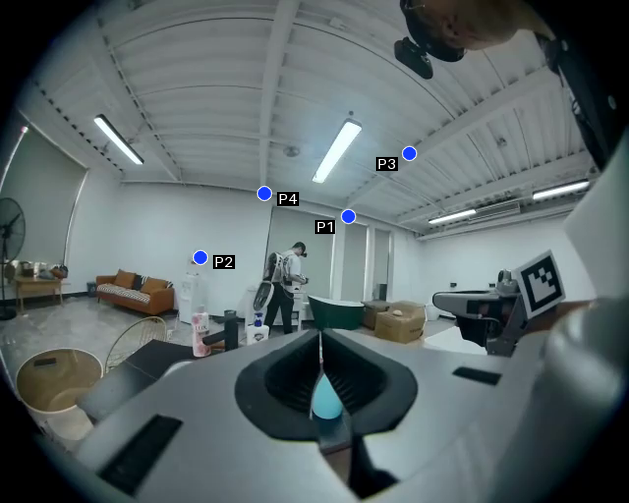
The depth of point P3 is 1.6 metres.
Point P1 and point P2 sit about 3.4 metres from each other.
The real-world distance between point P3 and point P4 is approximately 2.8 metres.
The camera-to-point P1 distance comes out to 3.7 metres.
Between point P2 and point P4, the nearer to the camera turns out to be point P2.
